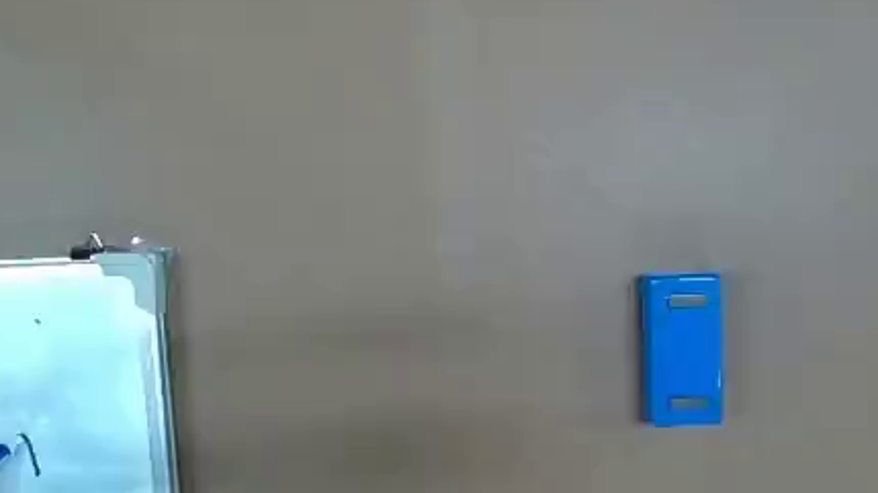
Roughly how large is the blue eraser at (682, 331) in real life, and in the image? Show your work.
Physical span ≈ 10.7 cm
Edge pixels: (682, 275), (682, 424)
Span in the image = 424 − 275 = 149 px
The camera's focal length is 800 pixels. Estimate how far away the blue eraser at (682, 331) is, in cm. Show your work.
Depth = focal length × physical span ÷ span in the image = 800 × 10.7 ÷ 149 = 57.4 cm
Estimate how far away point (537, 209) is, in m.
0.578
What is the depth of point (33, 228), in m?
0.585
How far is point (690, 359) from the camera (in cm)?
55.9
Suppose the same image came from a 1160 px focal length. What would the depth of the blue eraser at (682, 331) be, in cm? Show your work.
Depth = focal length × physical span ÷ span in the image = 1160 × 10.7 ÷ 149 = 83.3 cm
